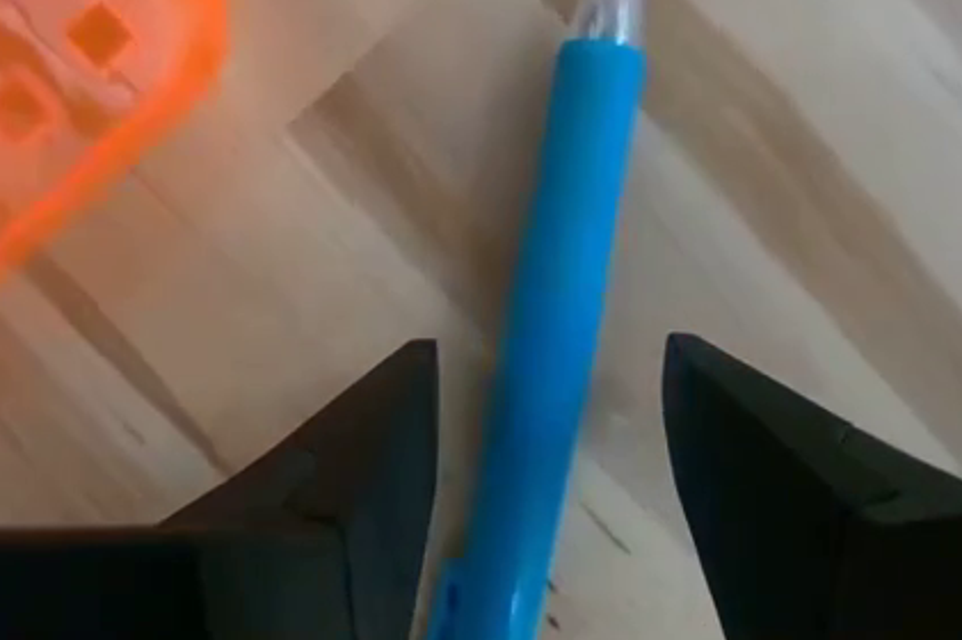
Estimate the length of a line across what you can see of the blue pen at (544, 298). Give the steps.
Real size ≈ 1.3 cm
Endpoints: (512, 291), (601, 311)
Size in pixels = sqrt((601 - 512)^2 + (311 - 291)^2) = 91 px
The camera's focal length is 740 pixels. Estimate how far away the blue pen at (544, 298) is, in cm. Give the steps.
Depth = focal length * real size / size in pixels = 740 * 1.3 / 91 = 10.6 cm
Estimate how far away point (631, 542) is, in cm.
12.1
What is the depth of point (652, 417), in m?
0.12
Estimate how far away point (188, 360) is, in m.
0.12
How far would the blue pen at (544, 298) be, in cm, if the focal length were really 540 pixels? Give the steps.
Depth = focal length * real size / size in pixels = 540 * 1.3 / 91 = 7.7 cm
